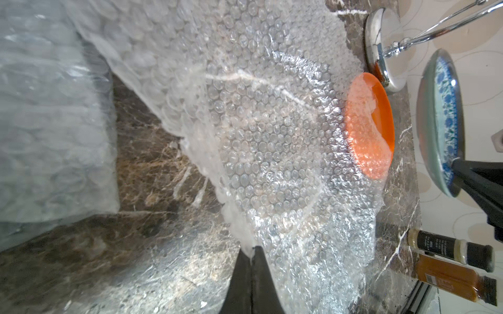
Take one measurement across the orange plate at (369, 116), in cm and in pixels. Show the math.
Real size ≈ 14.7 cm
Opposite edges: (363, 73), (376, 179)
Apparent size = √((376 − 363)² + (179 − 73)²) = 107 px
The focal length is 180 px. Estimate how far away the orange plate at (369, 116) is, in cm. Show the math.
Depth = focal length × real size / apparent size = 180 × 14.7 / 107 = 24.7 cm
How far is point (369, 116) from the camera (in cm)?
24.6
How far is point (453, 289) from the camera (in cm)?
34.3
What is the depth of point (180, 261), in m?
0.13
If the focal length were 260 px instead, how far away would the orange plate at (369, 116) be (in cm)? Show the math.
Depth = focal length × real size / apparent size = 260 × 14.7 / 107 = 35.7 cm
